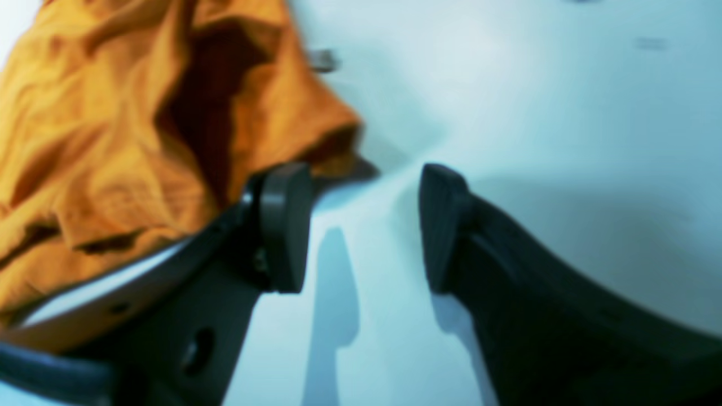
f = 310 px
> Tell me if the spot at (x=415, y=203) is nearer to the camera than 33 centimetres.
yes
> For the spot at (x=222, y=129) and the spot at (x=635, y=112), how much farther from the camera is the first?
4.1 centimetres
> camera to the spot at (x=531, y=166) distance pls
12.4 centimetres
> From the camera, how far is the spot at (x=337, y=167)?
14.2 centimetres
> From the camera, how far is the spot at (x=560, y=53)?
12.1 centimetres
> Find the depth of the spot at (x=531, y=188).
12.4 centimetres
